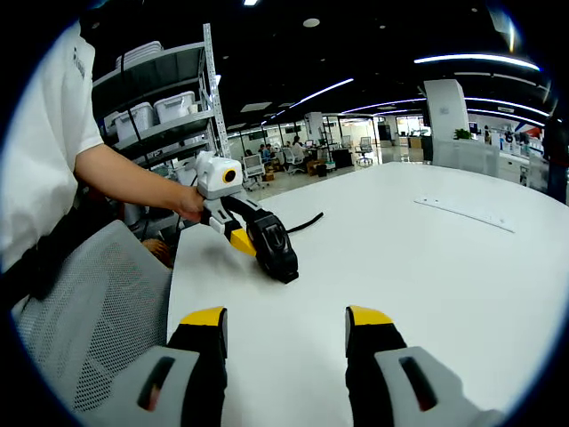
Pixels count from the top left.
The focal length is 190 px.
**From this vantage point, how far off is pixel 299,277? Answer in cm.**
Its depth is about 25 cm.

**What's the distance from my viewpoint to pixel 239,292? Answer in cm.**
It's roughly 25 cm from the lens.

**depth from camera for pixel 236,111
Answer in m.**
Roughly 4.59 m from the viewpoint.

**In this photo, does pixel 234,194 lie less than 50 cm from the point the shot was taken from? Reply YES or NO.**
YES

